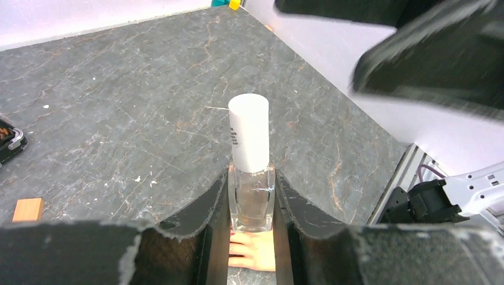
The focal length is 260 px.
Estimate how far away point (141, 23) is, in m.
0.628
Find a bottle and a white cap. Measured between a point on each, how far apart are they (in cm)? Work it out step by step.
Bottle: at (251, 173), depth ≈ 11.1 cm
White cap: at (249, 118), depth ≈ 9.3 cm
Gap across the image ≈ 2.2 cm
Depth gap = 11.1 − 9.3 = 1.8 cm
Straight-line distance = √(gap across the image² + depth gap²) = √(2.2² + 1.8²) = 2.8 cm
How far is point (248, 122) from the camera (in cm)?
9.4
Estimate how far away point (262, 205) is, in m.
0.121
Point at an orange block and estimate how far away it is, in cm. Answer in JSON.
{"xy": [28, 206], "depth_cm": 33.6}
